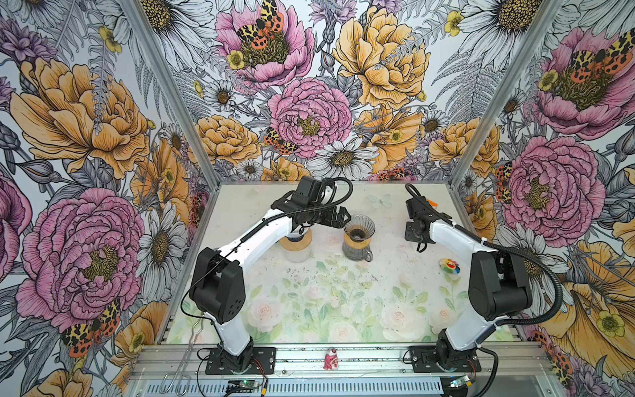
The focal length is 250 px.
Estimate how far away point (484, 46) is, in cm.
82.4
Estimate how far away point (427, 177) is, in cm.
127.4
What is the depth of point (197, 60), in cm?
84.9
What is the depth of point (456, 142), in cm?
111.0
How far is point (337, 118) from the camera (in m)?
1.02
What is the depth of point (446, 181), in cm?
127.3
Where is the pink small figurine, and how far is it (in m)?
(331, 360), 0.718 m
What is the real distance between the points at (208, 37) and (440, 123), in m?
0.90
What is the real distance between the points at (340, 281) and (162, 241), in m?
0.64
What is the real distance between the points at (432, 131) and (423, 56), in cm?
31.5
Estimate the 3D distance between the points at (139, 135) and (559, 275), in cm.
131.3
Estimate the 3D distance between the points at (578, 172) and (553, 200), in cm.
10.3
